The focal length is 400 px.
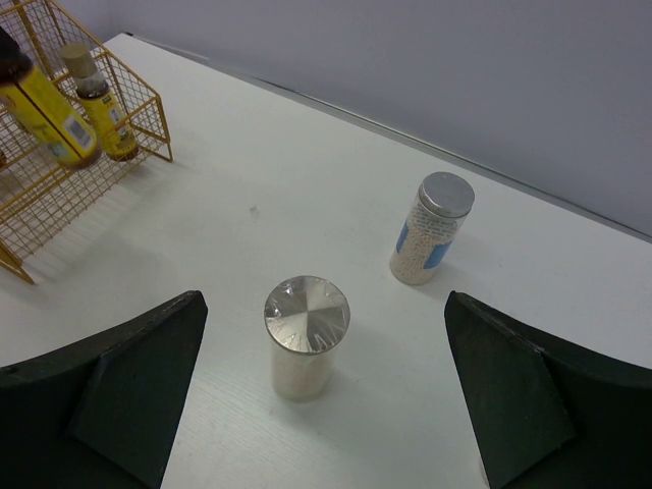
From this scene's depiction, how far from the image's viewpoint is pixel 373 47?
0.627 metres

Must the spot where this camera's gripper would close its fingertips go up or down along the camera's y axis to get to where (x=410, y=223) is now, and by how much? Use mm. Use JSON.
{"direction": "up", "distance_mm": 43}

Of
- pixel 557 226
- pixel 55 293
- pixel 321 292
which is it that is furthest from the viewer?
pixel 557 226

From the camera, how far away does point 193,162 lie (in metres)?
0.612

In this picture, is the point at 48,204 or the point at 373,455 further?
the point at 48,204

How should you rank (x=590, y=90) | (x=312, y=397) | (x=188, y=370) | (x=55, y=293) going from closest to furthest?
(x=188, y=370), (x=312, y=397), (x=55, y=293), (x=590, y=90)

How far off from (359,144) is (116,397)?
0.628 meters

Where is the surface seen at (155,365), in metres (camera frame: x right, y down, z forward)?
(-0.045, 0.033, 0.107)

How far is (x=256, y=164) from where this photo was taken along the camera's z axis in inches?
24.46

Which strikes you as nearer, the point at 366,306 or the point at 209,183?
the point at 366,306

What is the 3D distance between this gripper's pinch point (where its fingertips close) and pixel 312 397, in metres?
0.309

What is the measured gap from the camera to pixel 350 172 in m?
0.629

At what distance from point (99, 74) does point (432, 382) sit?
1.699 feet

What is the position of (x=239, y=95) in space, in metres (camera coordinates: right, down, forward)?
(-0.149, -0.267, 0.723)

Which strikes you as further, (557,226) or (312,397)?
(557,226)

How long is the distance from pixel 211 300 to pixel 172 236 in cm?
11.1

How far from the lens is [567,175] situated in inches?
24.78

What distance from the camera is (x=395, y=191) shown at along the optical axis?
0.616 metres

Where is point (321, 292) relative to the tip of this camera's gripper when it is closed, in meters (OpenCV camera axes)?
(-0.001, 0.020, 0.179)

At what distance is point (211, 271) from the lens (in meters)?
0.504

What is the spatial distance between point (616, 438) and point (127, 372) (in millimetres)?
96

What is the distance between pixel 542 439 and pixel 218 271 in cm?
45.9

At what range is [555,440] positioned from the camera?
76 millimetres

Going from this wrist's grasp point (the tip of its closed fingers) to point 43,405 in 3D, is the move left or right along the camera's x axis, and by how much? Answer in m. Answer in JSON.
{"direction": "left", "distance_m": 0.047}

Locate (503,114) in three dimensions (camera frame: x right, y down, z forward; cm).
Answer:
(27.7, -19.6, 60.9)

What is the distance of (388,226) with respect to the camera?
572 millimetres

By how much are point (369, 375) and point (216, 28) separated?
668 mm
